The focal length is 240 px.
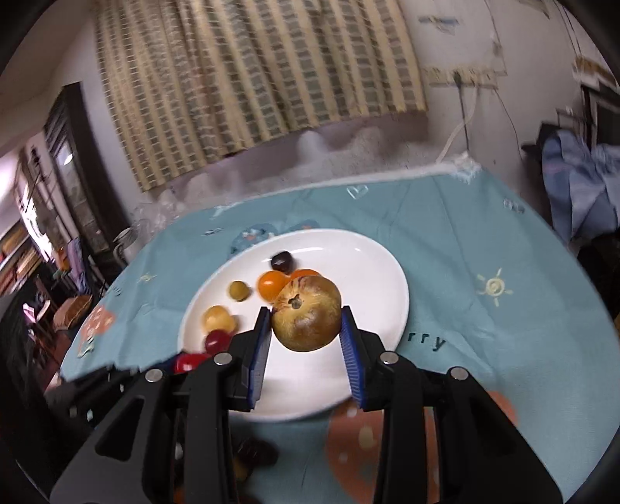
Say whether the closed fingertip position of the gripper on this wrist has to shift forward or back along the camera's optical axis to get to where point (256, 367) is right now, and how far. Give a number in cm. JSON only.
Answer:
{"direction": "back", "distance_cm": 4.9}

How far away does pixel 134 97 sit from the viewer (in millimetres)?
748

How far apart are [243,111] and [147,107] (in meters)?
0.614

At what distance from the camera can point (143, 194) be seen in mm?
1194

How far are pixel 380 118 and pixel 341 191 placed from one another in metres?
0.571

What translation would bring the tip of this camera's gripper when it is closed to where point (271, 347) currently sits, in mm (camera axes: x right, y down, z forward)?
(-38, 62, 104)

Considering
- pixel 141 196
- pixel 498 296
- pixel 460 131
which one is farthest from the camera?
pixel 141 196

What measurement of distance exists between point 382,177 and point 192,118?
2.684ft

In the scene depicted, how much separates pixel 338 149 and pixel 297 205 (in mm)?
582

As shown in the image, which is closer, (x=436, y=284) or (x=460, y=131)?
(x=436, y=284)

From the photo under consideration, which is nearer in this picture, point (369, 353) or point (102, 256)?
point (369, 353)

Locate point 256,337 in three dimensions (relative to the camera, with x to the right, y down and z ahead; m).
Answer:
(-0.021, 0.035, 0.094)

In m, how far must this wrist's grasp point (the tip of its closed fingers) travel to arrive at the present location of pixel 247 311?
0.175

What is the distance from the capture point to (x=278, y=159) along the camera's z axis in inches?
38.90

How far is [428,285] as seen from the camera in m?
0.230

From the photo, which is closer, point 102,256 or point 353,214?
point 353,214

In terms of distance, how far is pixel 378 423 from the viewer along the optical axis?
0.471ft

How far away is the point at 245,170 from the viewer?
40.98 inches

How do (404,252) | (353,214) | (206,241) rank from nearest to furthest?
(404,252) < (353,214) < (206,241)

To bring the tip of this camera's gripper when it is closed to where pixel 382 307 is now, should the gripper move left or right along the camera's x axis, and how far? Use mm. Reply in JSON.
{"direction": "right", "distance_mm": 72}

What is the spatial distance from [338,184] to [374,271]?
0.316 meters

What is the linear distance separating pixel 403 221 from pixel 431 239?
6.2 cm

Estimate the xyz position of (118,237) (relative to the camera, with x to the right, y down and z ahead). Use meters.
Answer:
(-0.856, -0.074, 0.830)

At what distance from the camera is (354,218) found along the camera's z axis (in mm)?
383

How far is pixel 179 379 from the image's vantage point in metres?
0.069

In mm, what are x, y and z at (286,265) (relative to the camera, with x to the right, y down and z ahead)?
(-26, 16, 308)

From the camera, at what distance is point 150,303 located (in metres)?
0.356
